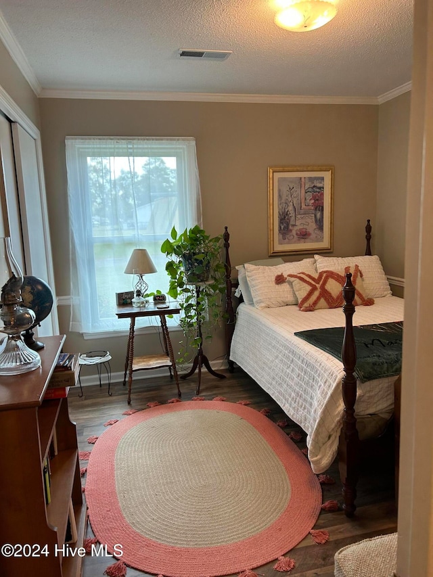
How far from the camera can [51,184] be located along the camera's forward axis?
11.8ft

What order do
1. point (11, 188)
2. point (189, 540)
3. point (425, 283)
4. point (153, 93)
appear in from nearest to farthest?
point (425, 283), point (189, 540), point (11, 188), point (153, 93)

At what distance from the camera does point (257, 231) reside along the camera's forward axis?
408 centimetres

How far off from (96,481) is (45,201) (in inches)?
86.8

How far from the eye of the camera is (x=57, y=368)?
68.0 inches

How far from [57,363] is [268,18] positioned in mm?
2062

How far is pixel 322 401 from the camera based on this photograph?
7.36ft

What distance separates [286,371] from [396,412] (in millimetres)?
835

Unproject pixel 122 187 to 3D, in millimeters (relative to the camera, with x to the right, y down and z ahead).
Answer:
(-808, -863, 3707)

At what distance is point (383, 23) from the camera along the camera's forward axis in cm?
244

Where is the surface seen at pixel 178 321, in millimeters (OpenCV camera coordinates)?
(-347, 306, 3998)

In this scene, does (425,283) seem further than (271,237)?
No

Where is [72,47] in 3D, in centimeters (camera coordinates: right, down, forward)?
(-88, -148, 265)

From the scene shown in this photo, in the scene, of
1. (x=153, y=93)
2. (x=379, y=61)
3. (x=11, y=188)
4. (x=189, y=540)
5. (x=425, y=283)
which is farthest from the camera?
(x=153, y=93)

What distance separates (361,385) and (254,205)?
7.57ft

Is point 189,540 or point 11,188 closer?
point 189,540

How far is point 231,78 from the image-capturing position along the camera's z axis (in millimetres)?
3361

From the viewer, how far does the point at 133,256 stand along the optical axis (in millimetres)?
3549

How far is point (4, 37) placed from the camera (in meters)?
2.38

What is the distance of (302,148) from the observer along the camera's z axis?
4086mm

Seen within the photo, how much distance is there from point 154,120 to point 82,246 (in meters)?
1.26

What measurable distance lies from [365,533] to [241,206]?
2807mm

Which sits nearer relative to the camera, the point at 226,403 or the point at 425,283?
the point at 425,283
